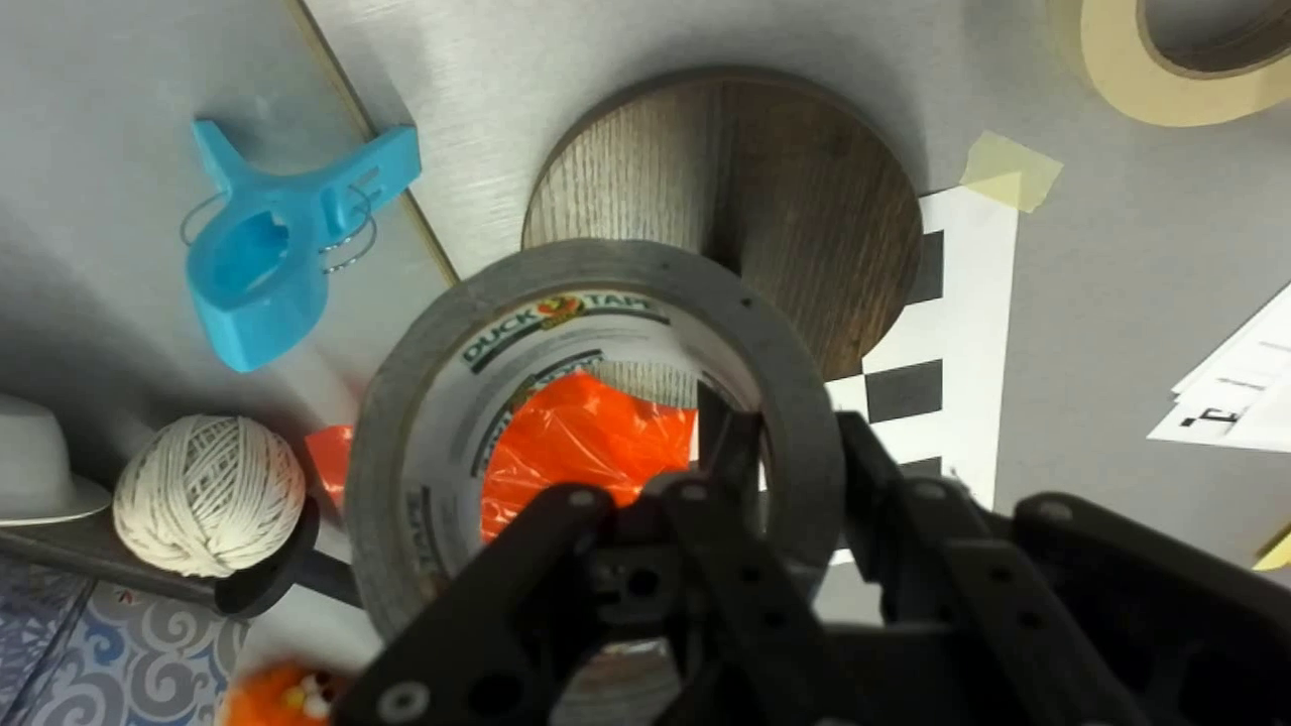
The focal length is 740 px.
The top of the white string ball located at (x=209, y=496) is 7 cm above the work surface.
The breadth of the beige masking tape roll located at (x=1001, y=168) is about 2 cm.
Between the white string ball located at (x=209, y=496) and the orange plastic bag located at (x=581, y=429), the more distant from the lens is the orange plastic bag.
